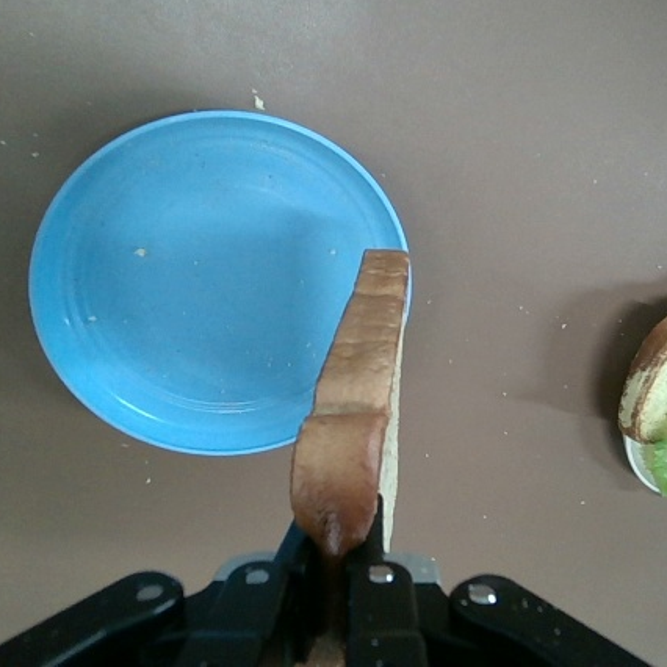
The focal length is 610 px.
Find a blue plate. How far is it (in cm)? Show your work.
Location: (199, 251)
Edge pixels: (112, 423), (289, 122)
Span in pixels = sqrt((289 - 112)**2 + (423 - 122)**2) = 349 px
True span ~ 19.0 cm
Distance from the camera = focal length * true span / span in pixels = 610 * 19.0 / 349 = 33.2 cm
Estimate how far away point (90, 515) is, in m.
0.379
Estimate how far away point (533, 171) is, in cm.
37.1
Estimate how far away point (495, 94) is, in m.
0.345
